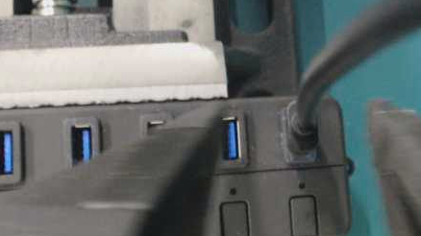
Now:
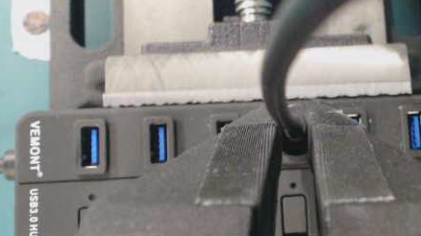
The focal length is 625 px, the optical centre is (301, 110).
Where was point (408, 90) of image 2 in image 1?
[224, 93]
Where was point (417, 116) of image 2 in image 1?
[233, 122]
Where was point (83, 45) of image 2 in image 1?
out of view
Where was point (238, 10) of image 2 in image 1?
[35, 1]
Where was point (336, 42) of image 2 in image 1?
[146, 40]
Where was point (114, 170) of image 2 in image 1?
out of view
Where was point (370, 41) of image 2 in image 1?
[186, 39]
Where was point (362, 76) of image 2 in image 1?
[171, 78]
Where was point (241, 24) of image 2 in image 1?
[34, 18]
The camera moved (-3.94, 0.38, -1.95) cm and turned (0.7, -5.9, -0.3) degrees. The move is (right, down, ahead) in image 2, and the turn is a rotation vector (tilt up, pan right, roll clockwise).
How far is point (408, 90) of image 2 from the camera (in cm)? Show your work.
In image 1: (224, 93)
Lens distortion: small
Without the rotation = (224, 93) rotated by (-0.7, 5.9, 0.3) degrees = (289, 101)
Parallax in x = 289 − 408 = -119 px
Pixels from centre = 289 − 301 = -12 px
Depth = (focal length × move right − pixels from centre × move ahead) / parallax = (625 × (-3.94) − (-12) × (-1.95)) / (-119) = (-2462.5 − 23.4) / (-119) = -2485.9 / (-119) = 20.9 cm
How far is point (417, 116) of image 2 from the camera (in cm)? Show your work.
In image 1: (233, 122)
Lens distortion: small
Without the rotation = (233, 122) rotated by (-0.7, 5.9, 0.3) degrees = (298, 129)
Parallax in x = 298 − 417 = -119 px
Pixels from centre = 298 − 301 = -3 px
Depth = (focal length × move right − pixels from centre × move ahead) / parallax = (625 × (-3.94) − (-3) × (-1.95)) / (-119) = (-2462.5 − 5.85) / (-119) = -2468.35 / (-119) = 20.7 cm
